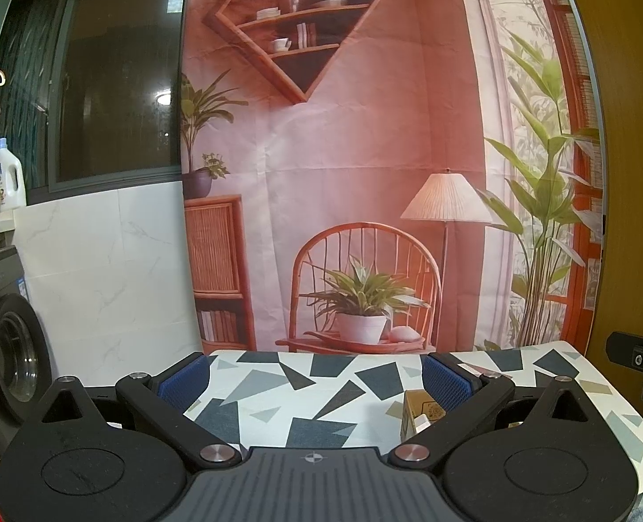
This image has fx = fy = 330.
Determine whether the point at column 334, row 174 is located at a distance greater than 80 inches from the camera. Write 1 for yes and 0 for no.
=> 0
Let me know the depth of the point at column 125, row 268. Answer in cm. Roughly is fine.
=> 115 centimeters.
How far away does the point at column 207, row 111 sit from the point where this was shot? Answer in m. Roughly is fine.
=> 0.82 meters.
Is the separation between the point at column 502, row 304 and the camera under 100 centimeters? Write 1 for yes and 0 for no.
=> 1
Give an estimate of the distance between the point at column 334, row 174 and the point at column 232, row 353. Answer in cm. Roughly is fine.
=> 52 centimeters.
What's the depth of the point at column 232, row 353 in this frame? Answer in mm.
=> 808 millimeters.
